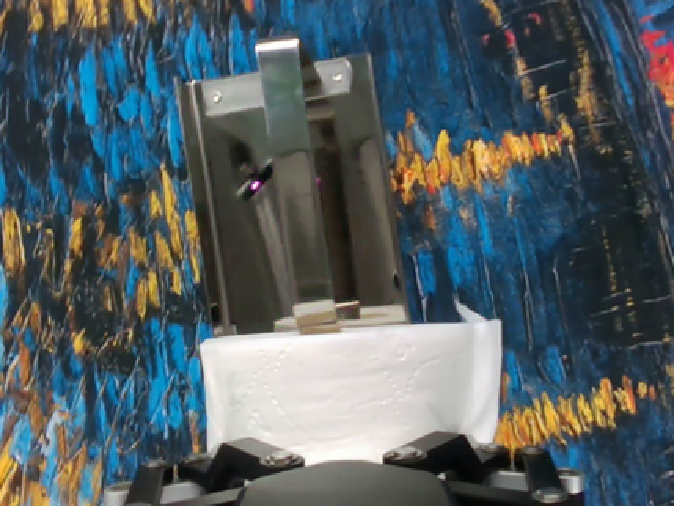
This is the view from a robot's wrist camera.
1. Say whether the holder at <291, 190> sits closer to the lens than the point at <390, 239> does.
Yep
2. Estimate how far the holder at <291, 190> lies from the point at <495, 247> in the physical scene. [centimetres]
About 11.9 cm, straight-line.
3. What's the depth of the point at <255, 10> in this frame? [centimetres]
That's 38.3 cm.
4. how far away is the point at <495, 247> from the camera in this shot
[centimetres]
About 37.3 cm from the camera.
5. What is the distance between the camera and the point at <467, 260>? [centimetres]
I'd estimate 37.2 cm.
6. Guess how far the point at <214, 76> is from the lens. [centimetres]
I'd say 38.1 cm.
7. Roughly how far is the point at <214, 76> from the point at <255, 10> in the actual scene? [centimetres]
The distance is about 4.2 cm.
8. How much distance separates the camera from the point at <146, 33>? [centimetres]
Looks like 38.3 cm.
